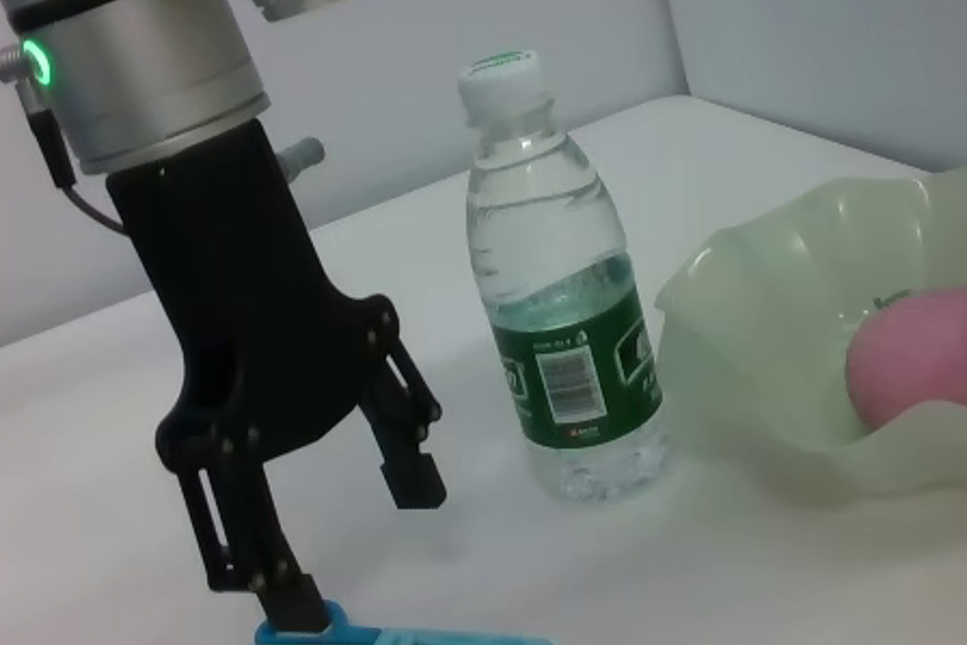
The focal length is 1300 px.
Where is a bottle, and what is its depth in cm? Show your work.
Location: (549, 246)
Edge pixels: (492, 59), (619, 494)
Span in pixels = sqrt((619 - 492)^2 + (494 - 59)^2) = 453 px
Physical span ≈ 17.9 cm
Distance = focal length * physical span / span in pixels = 1300 * 17.9 / 453 = 51.4 cm
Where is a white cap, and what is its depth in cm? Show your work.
Location: (501, 89)
Edge pixels: (462, 101), (542, 74)
Span in pixels = sqrt((542 - 462)^2 + (101 - 74)^2) = 84 px
Physical span ≈ 3.0 cm
Distance = focal length * physical span / span in pixels = 1300 * 3.0 / 84 = 46.4 cm
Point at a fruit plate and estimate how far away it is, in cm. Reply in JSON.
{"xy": [765, 307], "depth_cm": 57.6}
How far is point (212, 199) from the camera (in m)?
0.371
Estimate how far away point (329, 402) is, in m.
0.408
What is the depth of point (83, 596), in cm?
55.4
